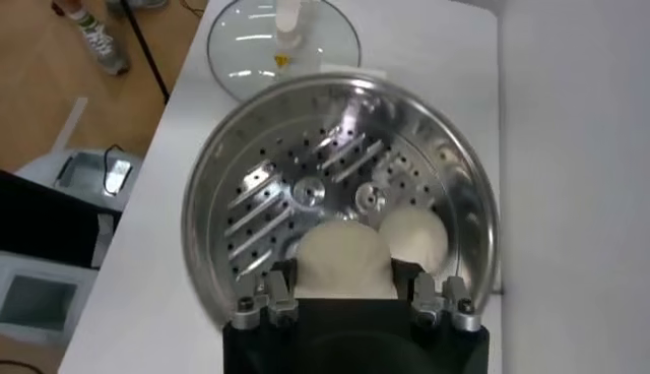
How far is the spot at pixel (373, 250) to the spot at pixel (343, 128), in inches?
roughly 8.6 inches
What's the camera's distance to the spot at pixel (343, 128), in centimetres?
roughly 41.5 centimetres
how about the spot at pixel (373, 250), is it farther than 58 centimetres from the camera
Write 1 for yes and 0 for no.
0
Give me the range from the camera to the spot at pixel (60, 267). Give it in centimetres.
roughly 91.0 centimetres
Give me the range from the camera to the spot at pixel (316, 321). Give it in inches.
roughly 5.9 inches
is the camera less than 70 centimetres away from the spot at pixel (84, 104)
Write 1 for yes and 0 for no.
0
